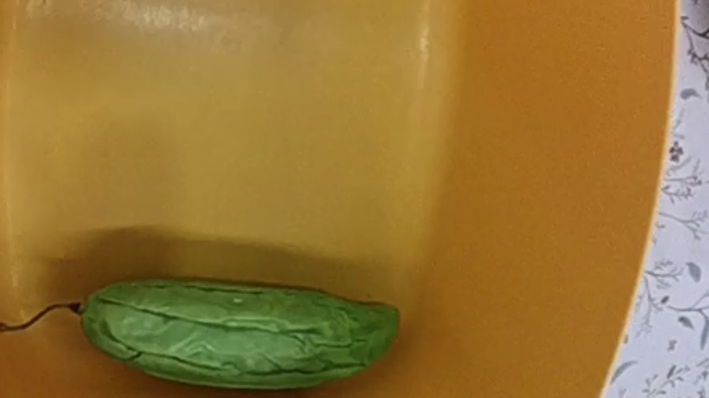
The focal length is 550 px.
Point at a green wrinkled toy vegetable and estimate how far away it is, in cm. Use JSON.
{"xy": [204, 334], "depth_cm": 18.6}
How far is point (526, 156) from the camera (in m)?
0.180
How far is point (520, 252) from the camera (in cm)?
17.8
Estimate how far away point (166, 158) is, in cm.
20.9
